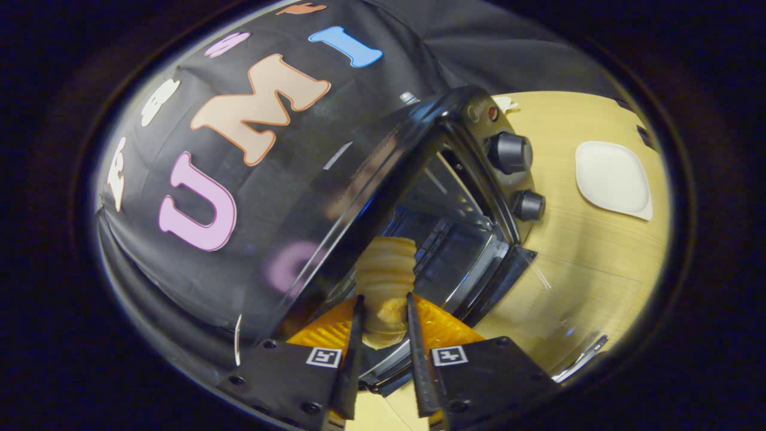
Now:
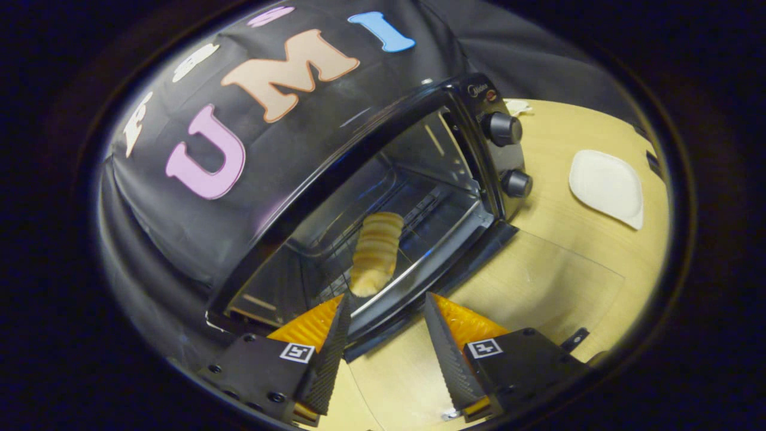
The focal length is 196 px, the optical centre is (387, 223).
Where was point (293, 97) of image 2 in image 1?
[270, 134]
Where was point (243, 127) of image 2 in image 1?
[226, 174]
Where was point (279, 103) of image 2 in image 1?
[257, 143]
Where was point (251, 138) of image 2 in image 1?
[237, 184]
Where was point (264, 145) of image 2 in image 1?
[251, 190]
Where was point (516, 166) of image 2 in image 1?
[527, 187]
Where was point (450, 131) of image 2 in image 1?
[453, 170]
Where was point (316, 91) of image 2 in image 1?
[292, 123]
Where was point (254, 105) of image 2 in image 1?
[231, 148]
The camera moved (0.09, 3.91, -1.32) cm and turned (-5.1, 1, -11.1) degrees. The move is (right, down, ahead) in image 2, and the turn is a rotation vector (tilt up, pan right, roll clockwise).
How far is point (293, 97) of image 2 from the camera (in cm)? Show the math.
Match in image 1: (270, 134)
Lens distortion: too large to triangulate
Depth ≈ 38.8 cm
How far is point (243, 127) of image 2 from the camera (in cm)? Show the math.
Match in image 1: (226, 174)
Lens distortion: too large to triangulate
Depth ≈ 37.2 cm
